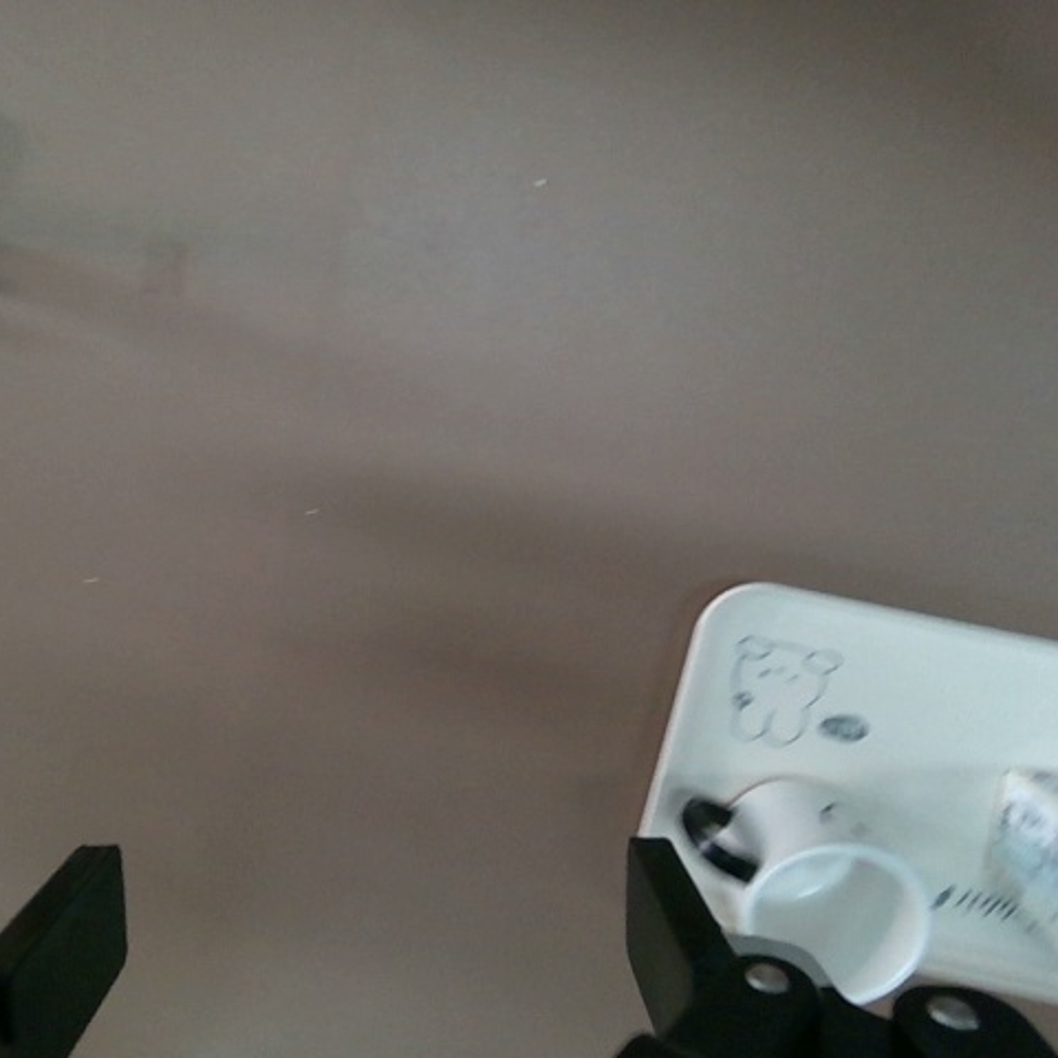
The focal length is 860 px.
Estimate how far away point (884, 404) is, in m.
0.471
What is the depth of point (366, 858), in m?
0.548
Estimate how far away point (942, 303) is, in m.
0.458
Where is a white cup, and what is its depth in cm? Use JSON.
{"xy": [827, 891], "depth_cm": 52.6}
